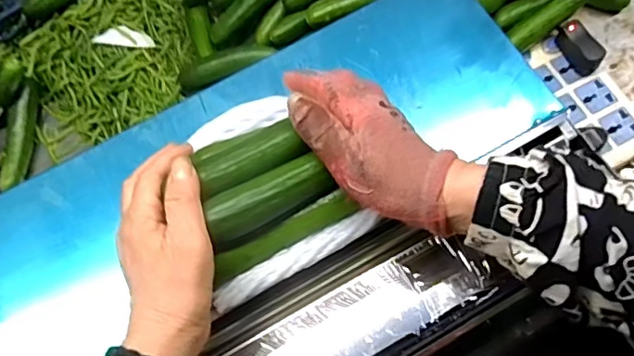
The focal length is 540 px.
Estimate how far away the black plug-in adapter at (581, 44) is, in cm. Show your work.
Edge pixels: (559, 26), (597, 68)
Actual size ~ 6.2 cm
Apparent size = sqrt((597 - 559)**2 + (68 - 26)**2) = 57 px
Distance from the camera = focal length * actual size / apparent size = 540 * 6.2 / 57 = 58.7 cm
